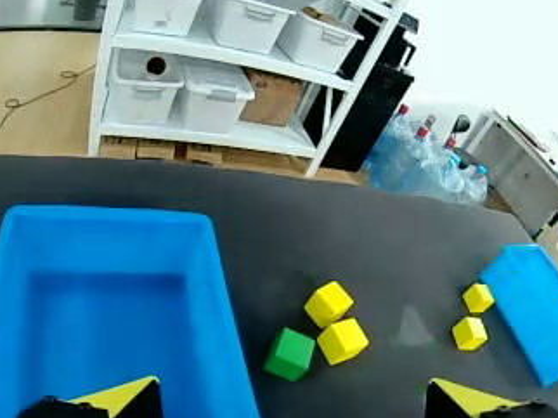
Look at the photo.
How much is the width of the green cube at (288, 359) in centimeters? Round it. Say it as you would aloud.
three centimetres
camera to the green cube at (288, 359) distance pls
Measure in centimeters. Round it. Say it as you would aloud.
twenty-nine centimetres
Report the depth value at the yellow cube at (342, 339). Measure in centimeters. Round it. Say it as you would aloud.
thirty-two centimetres
